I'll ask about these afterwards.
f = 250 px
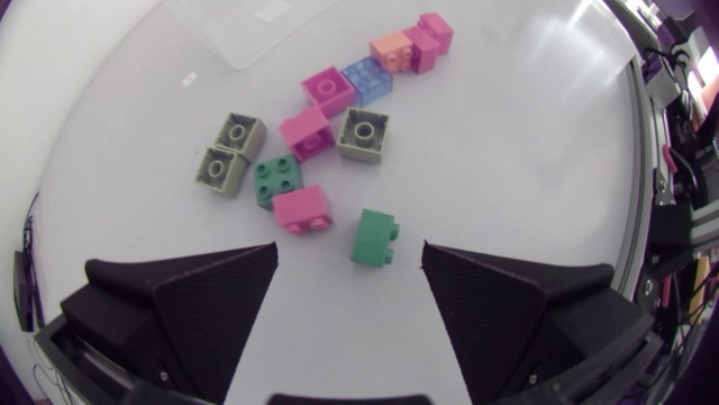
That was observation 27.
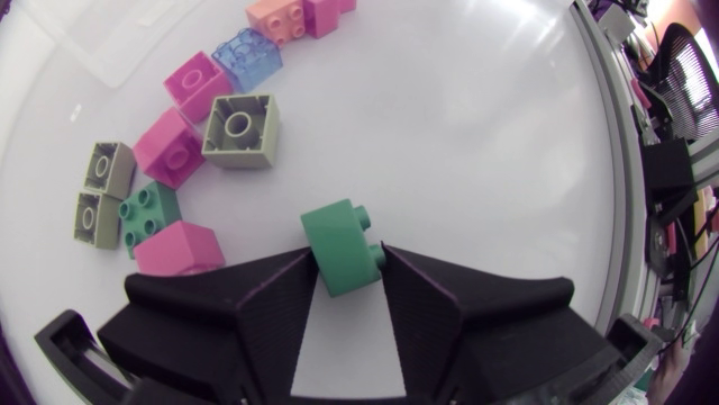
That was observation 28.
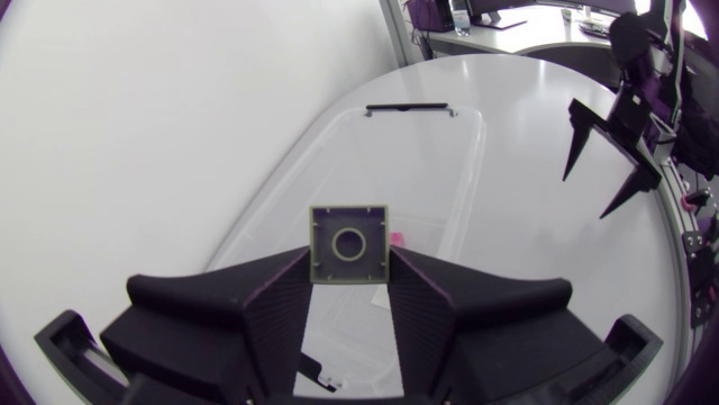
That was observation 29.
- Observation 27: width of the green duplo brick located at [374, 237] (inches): 0.8
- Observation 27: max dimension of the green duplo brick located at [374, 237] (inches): 1.2
